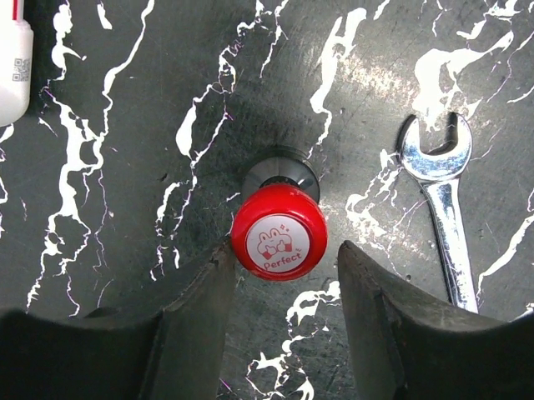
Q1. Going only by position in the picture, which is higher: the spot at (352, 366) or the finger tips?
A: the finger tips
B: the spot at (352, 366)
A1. A: the finger tips

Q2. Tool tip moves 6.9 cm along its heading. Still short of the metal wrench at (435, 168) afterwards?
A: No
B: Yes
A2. A: No

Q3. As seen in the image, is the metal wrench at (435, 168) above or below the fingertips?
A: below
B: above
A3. B: above

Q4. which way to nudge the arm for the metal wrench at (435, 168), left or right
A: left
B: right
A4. B: right

